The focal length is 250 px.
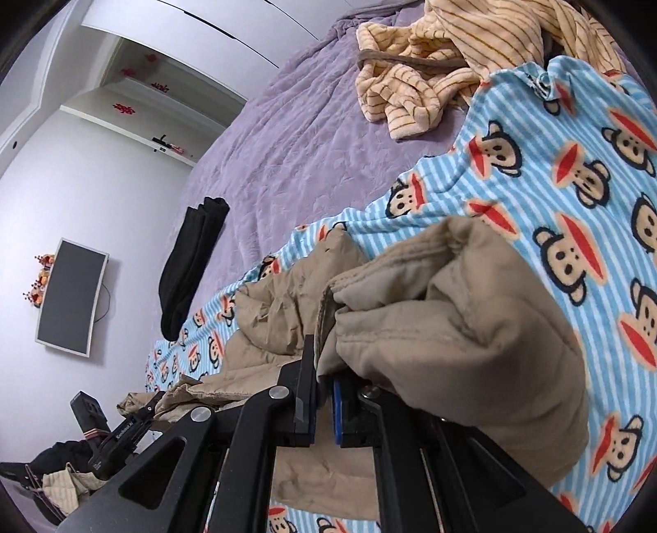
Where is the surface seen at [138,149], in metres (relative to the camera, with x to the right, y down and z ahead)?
(-1.646, -1.173, 1.591)

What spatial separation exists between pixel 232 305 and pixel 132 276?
155.0 cm

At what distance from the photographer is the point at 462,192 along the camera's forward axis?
25.2 centimetres

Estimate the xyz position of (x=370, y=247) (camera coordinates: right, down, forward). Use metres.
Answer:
(0.067, -0.044, 0.344)

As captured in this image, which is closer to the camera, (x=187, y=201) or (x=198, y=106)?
(x=187, y=201)

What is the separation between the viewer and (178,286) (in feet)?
2.248

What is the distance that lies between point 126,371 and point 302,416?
73.35 inches

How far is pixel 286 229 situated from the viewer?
0.485 meters

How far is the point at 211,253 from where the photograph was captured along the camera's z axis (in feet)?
2.288

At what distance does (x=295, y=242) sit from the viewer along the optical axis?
1.402ft

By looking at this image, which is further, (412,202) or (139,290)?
(139,290)

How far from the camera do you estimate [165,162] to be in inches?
71.70

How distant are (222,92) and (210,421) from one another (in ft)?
14.846

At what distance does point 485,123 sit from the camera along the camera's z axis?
0.203 metres

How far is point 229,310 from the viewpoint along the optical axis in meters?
0.497

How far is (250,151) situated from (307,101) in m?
0.247

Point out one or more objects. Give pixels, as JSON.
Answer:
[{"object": "jacket", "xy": [464, 328]}, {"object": "wall screen", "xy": [70, 299]}]

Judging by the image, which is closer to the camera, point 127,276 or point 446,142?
point 446,142
